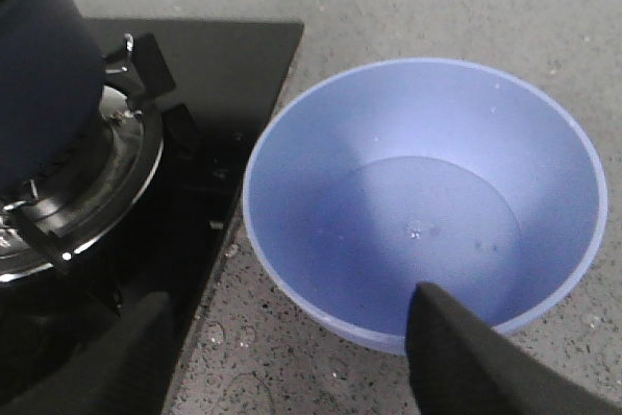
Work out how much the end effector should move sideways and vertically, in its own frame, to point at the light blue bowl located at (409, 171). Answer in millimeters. Right: 68 mm; down: 22 mm
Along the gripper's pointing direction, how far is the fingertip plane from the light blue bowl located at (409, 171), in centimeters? 17.2 cm
